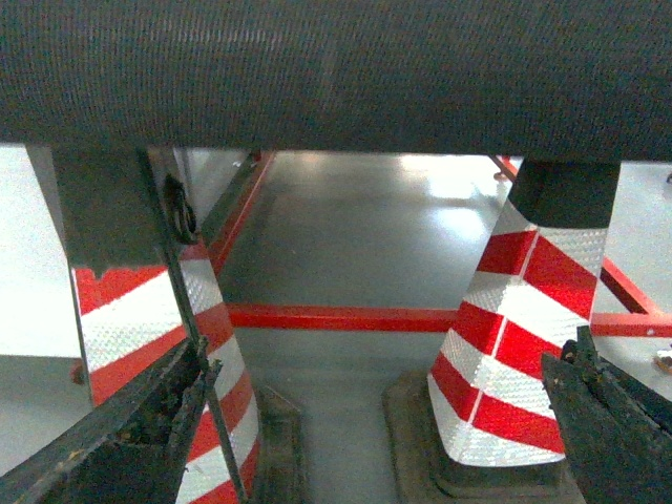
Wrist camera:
whether the spot at [81, 483] is farther from the viewer than the spot at [435, 96]
(Y/N) N.
Which is closer to where the photo was taken from, the spot at [135, 398] or the spot at [612, 353]? The spot at [135, 398].
Tell me how far into the scene the spot at [423, 470] sits, measured from the camera. 29.5 in.
Which one is closer up, the spot at [107, 234] or the spot at [620, 392]? The spot at [620, 392].
Tell me how far it is between the spot at [423, 470] and the spot at [107, 234]. 25.2 in.
